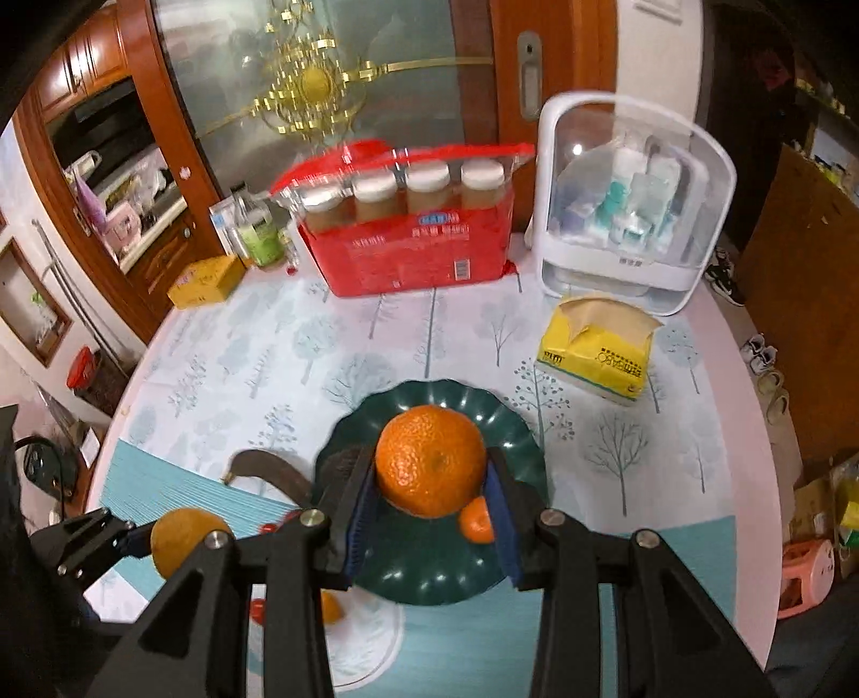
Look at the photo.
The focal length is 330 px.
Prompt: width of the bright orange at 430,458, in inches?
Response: 1.6 in.

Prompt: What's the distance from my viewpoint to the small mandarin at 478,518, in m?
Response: 0.270 m.

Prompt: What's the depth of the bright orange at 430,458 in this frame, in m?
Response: 0.106 m.

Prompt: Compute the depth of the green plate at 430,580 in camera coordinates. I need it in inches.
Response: 10.4 in.

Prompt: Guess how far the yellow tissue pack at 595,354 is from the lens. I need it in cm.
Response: 33.3 cm.

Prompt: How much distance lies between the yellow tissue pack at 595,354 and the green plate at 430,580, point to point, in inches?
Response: 11.5 in.

